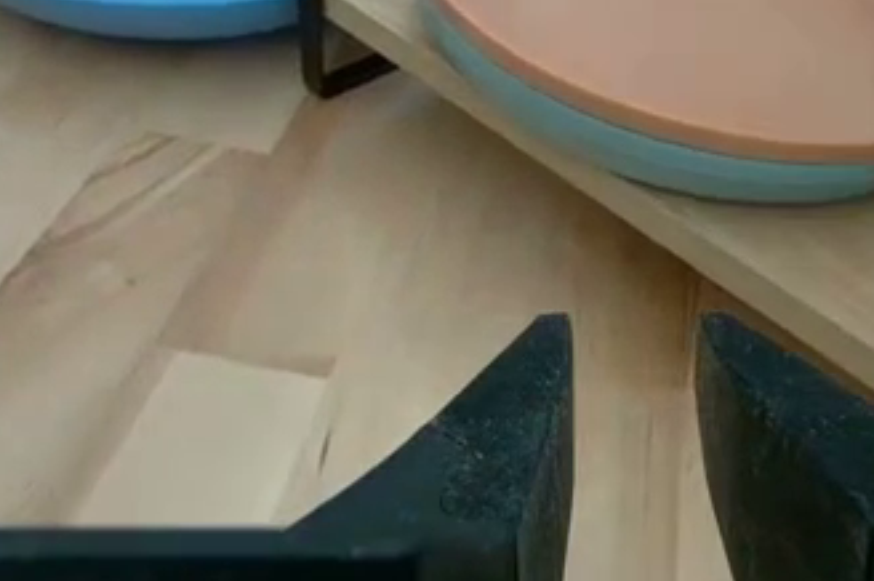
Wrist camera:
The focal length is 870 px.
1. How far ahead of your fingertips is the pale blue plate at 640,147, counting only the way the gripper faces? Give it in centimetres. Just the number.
10.8
